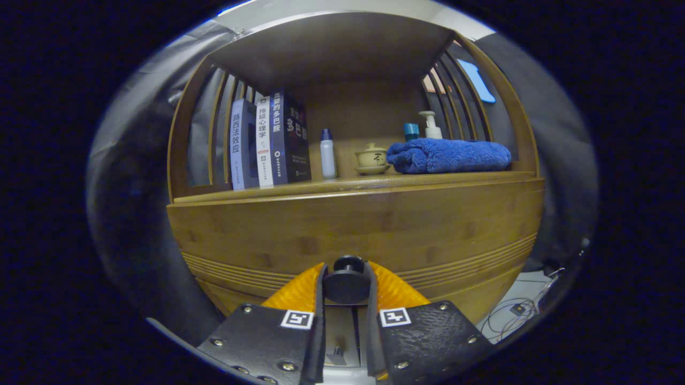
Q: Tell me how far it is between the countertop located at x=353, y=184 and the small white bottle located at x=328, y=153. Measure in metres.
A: 0.27 metres
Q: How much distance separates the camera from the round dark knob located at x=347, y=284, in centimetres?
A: 11 centimetres
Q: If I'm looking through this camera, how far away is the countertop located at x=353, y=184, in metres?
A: 0.15 metres
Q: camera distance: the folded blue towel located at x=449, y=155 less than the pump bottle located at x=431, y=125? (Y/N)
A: Y
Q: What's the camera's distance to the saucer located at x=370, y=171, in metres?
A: 0.38 metres
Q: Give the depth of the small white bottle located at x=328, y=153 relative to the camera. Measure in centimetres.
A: 39 centimetres
